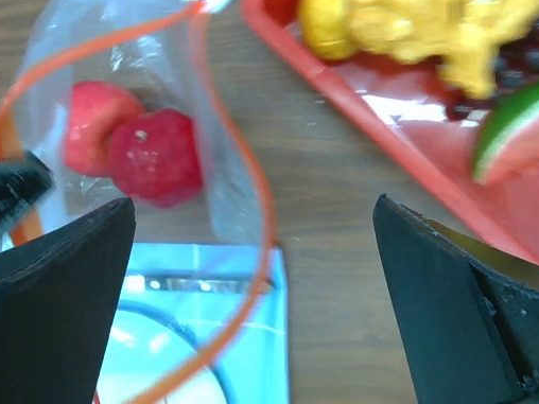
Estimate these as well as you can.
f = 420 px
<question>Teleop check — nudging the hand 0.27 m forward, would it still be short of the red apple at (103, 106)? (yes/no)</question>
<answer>No</answer>
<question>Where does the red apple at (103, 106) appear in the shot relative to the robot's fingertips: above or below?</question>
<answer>Above</answer>
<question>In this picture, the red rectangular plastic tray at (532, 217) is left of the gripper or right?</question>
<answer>Right</answer>
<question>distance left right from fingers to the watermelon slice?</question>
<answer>0.196 m to the right</answer>
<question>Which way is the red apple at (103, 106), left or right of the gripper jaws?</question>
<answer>Left</answer>
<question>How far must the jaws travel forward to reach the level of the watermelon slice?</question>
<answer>About 0.117 m</answer>
